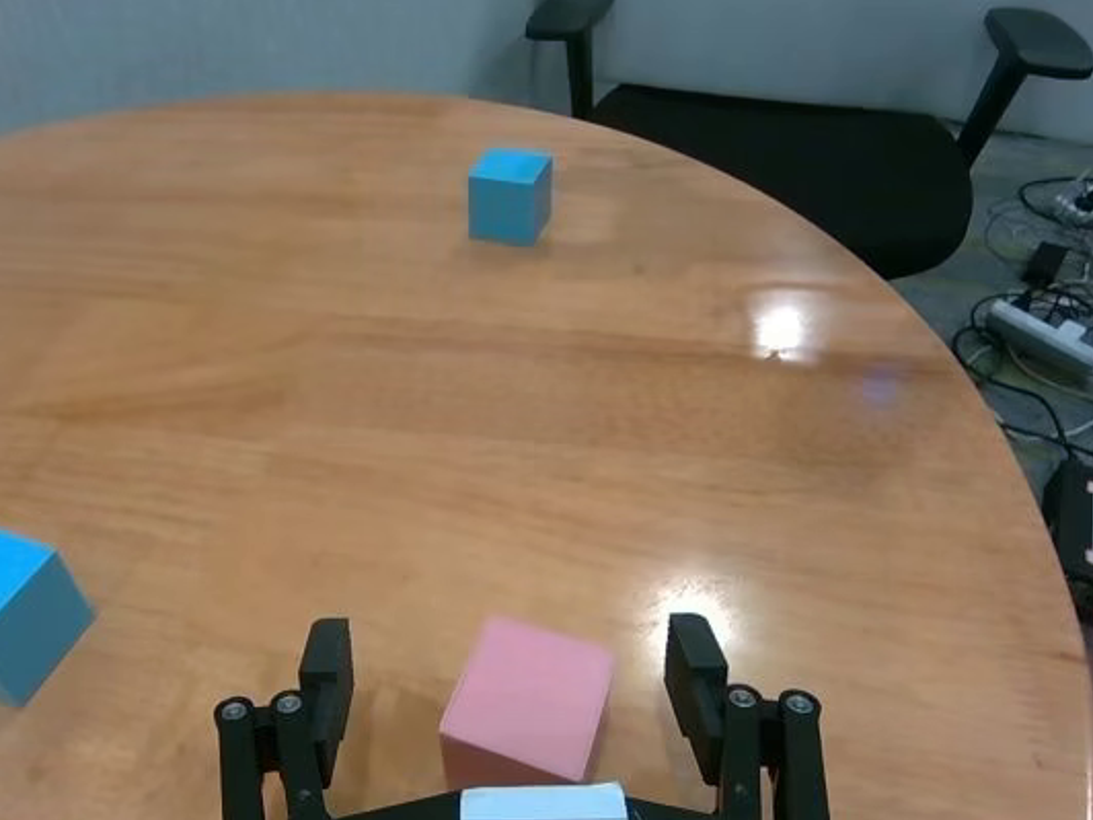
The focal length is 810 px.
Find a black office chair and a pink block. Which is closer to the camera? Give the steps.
Black office chair: at (802, 157), depth ~ 112.1 cm
Pink block: at (524, 697), depth ~ 16.6 cm
Comparison: 16.6 < 112.1
Closer to the camera: pink block
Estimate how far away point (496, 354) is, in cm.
30.1
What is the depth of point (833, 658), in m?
0.20
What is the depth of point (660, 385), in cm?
28.5
